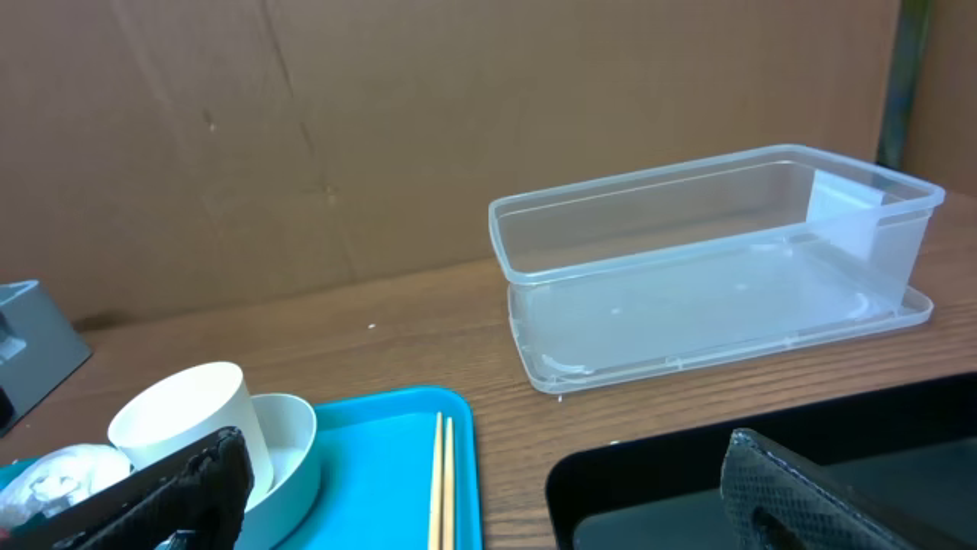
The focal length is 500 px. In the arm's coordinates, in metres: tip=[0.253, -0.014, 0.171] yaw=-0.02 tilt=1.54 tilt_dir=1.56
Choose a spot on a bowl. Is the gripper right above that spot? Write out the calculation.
Bowl: at (277, 512)
Spot straight below the gripper: below the image
Gap right in the image ≈ -0.151 m
Gap up in the image ≈ 0.123 m
Image right, in the arm's axes = (cos(yaw), sin(yaw)) = (cos(-0.02), sin(-0.02)) = (1.000, -0.020)
Image up, in the arm's axes = (-sin(yaw), cos(yaw)) = (0.020, 1.000)
Move = gap right × image right + gap up × image up = -0.151 × (1.000, -0.020) + 0.123 × (0.020, 1.000) = (-0.149, 0.126) m
Goal = tip + move = (0.253, -0.014) + (-0.149, 0.126) = (0.104, 0.112) m
Length of the move = √((-0.149)² + 0.126²) = 0.195 m
Lined up (within 0.02 m)? 0.195 ≥ 0.02, so no
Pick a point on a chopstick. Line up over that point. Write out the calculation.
Chopstick: at (443, 468)
Spot straight below the gripper: below the image
Gap right in the image ≈ -0.061 m
Gap up in the image ≈ 0.167 m
Image right, in the arm's axes = (cos(yaw), sin(yaw)) = (cos(-0.02), sin(-0.02)) = (1.000, -0.020)
Image up, in the arm's axes = (-sin(yaw), cos(yaw)) = (0.020, 1.000)
Move = gap right × image right + gap up × image up = -0.061 × (1.000, -0.020) + 0.167 × (0.020, 1.000) = (-0.058, 0.168) m
Goal = tip + move = (0.253, -0.014) + (-0.058, 0.168) = (0.195, 0.154) m
Length of the move = √((-0.058)² + 0.168²) = 0.178 m
Lined up to begin with (within 0.02 m)? 0.178 ≥ 0.02, so no
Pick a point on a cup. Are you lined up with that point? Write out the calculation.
Cup: at (194, 404)
Spot straight below the gripper: below the image
Gap right in the image ≈ -0.197 m
Gap up in the image ≈ 0.161 m
Image right, in the arm's axes = (cos(yaw), sin(yaw)) = (cos(-0.02), sin(-0.02)) = (1.000, -0.020)
Image up, in the arm's axes = (-sin(yaw), cos(yaw)) = (0.020, 1.000)
Move = gap right × image right + gap up × image up = -0.197 × (1.000, -0.020) + 0.161 × (0.020, 1.000) = (-0.194, 0.165) m
Goal = tip + move = (0.253, -0.014) + (-0.194, 0.165) = (0.059, 0.151) m
Length of the move = √((-0.194)² + 0.165²) = 0.255 m
Lined up (within 0.02 m)? 0.255 ≥ 0.02, so no
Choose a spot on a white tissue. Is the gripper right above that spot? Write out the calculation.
White tissue: at (80, 468)
Spot straight below the gripper: below the image
Gap right in the image ≈ -0.332 m
Gap up in the image ≈ 0.186 m
Image right, in the arm's axes = (cos(yaw), sin(yaw)) = (cos(-0.02), sin(-0.02)) = (1.000, -0.020)
Image up, in the arm's axes = (-sin(yaw), cos(yaw)) = (0.020, 1.000)
Move = gap right × image right + gap up × image up = -0.332 × (1.000, -0.020) + 0.186 × (0.020, 1.000) = (-0.328, 0.193) m
Goal = tip + move = (0.253, -0.014) + (-0.328, 0.193) = (-0.075, 0.179) m
Length of the move = √((-0.328)² + 0.193²) = 0.381 m
Lined up (within 0.02 m)? 0.381 ≥ 0.02, so no
